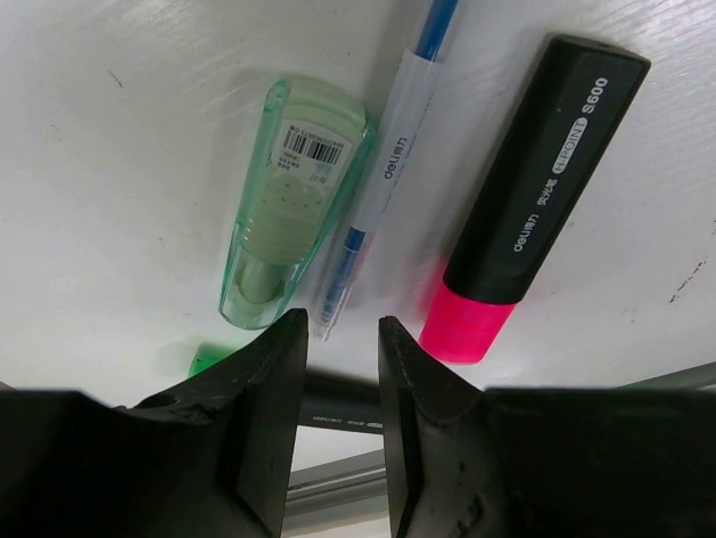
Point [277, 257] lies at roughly 127 millimetres from the camera.
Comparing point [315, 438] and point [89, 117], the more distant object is point [315, 438].
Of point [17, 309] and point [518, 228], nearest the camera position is point [518, 228].
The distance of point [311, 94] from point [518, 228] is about 65 millimetres.
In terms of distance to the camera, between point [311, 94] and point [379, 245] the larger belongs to point [379, 245].
